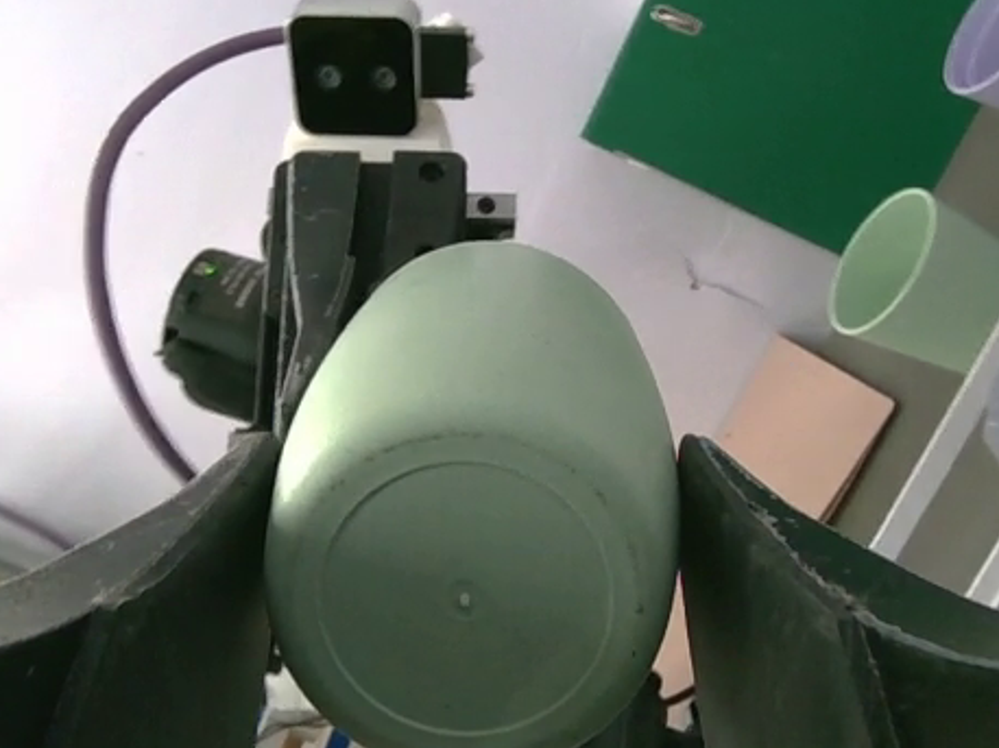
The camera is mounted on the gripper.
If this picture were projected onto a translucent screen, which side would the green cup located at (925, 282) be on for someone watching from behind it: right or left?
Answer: Left
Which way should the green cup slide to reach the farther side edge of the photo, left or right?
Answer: Left
